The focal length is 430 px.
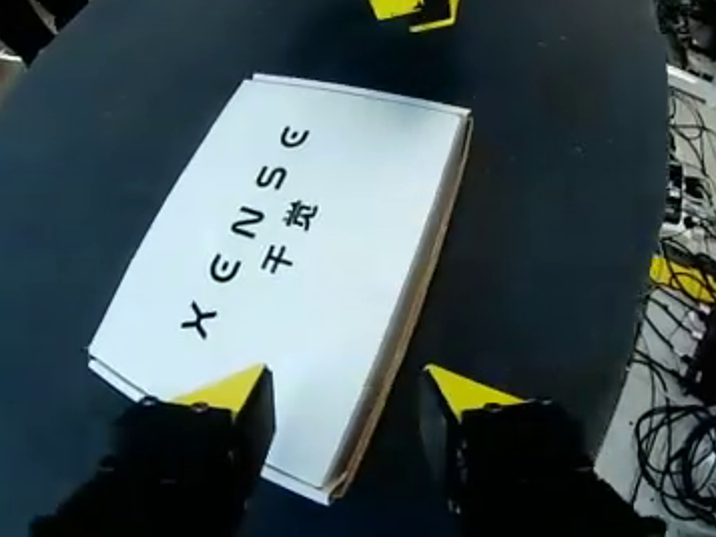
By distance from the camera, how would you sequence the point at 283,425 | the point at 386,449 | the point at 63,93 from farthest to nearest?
the point at 63,93, the point at 386,449, the point at 283,425

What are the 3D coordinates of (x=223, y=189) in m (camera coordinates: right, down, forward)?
(-0.070, -0.041, 0.211)

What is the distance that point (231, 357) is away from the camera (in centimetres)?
17.8

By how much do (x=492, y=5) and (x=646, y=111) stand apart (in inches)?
6.07

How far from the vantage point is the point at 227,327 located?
0.602ft

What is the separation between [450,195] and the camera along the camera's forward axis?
215 mm

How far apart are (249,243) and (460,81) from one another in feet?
0.588

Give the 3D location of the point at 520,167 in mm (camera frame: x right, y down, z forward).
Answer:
(97, -58, 232)

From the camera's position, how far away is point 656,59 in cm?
25.0

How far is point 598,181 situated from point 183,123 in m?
0.289

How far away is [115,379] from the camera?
0.595 ft

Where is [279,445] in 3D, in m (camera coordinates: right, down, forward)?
(-0.031, 0.074, 0.162)

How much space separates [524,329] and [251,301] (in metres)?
0.133

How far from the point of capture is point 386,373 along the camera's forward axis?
0.184 metres

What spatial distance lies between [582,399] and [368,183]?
154mm

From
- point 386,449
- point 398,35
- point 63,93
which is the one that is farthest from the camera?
point 63,93

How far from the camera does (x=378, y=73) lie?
274 millimetres

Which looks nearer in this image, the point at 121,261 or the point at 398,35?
the point at 121,261

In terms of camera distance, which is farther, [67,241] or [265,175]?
[67,241]

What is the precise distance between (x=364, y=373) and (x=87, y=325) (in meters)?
0.190

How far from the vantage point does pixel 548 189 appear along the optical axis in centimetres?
22.5

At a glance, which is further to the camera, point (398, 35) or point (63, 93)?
point (63, 93)

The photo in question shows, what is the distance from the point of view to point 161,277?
7.82 inches
